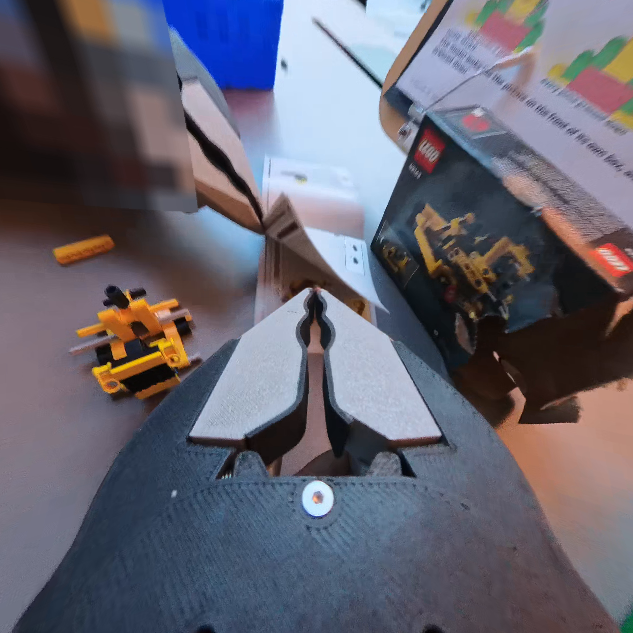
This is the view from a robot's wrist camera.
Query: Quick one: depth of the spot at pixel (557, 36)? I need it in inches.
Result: 7.2in or so.
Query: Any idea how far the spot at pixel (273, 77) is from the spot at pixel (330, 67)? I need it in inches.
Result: It's about 5.8in.
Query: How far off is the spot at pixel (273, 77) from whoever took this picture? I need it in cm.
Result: Approximately 37.0cm.
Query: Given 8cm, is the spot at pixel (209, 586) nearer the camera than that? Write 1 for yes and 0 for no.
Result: 1
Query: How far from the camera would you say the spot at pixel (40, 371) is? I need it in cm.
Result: Looks like 16.9cm.
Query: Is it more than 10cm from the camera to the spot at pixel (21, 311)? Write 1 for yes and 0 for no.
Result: 1
